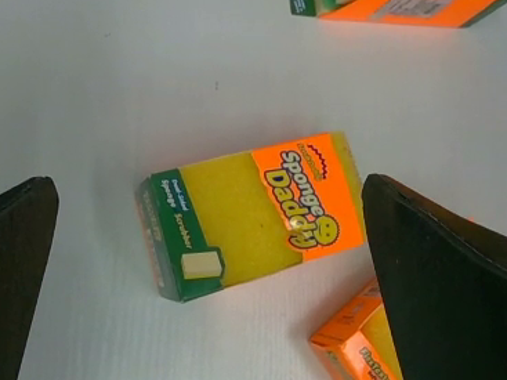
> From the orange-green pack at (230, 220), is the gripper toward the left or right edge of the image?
Left
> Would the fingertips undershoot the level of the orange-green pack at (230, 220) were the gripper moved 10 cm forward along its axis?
No
